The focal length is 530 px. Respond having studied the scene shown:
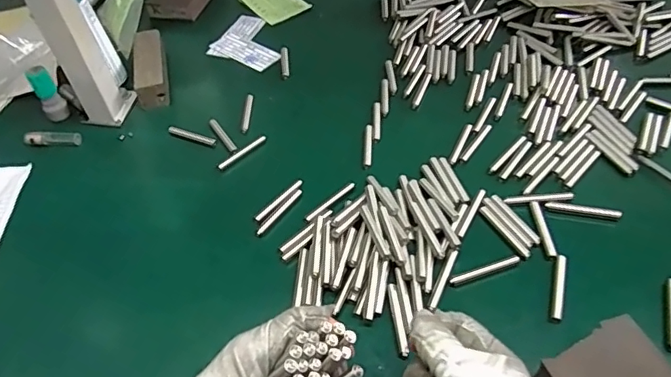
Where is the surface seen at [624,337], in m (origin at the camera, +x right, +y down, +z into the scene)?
(0.185, 0.095, 0.337)

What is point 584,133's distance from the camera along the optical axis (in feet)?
1.68

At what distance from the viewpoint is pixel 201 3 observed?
755mm

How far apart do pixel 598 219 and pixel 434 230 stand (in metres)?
0.14

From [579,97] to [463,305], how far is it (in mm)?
286

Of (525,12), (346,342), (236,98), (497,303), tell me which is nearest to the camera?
(346,342)

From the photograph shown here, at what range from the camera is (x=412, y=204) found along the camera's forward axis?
458mm

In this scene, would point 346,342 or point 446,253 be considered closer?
point 346,342

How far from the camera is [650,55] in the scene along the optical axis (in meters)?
0.60

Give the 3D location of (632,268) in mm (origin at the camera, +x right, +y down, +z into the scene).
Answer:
(231, 62, 410)

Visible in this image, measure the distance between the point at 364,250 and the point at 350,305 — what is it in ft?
0.15

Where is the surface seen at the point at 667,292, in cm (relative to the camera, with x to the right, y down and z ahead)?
(24.5, 7.7, 38.9)

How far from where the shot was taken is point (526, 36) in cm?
63.5

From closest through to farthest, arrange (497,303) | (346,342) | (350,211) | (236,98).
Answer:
(346,342)
(497,303)
(350,211)
(236,98)

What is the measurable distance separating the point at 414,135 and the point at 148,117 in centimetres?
29.7

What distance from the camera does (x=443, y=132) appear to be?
1.747 ft

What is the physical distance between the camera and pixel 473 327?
1.020 feet

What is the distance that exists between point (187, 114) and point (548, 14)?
45.7 centimetres

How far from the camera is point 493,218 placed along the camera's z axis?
0.45 m

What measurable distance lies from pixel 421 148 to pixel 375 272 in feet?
0.52

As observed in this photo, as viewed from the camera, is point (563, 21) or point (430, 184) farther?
point (563, 21)

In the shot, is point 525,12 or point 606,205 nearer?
point 606,205

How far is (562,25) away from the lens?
642 millimetres
